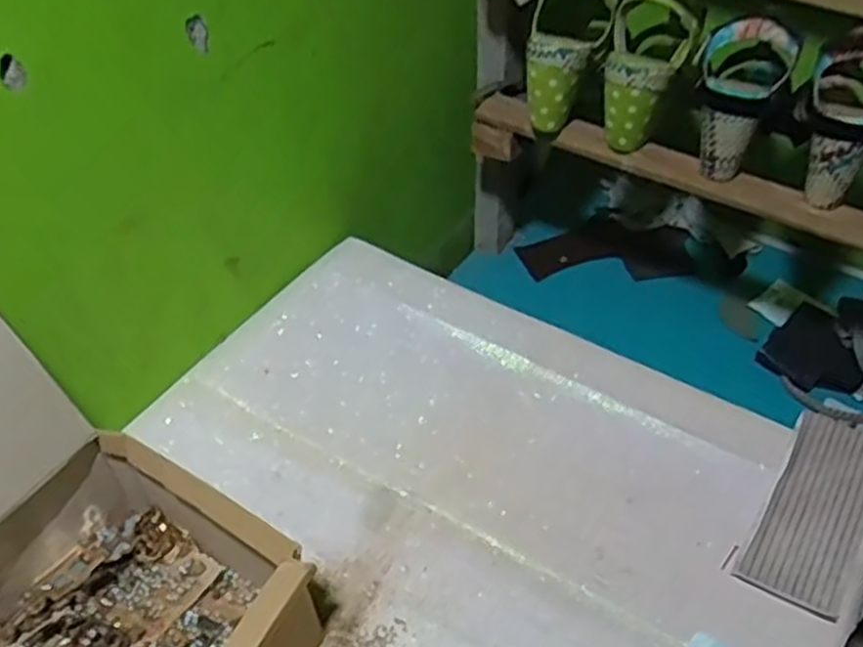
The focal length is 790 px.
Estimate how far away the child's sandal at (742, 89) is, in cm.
72.6
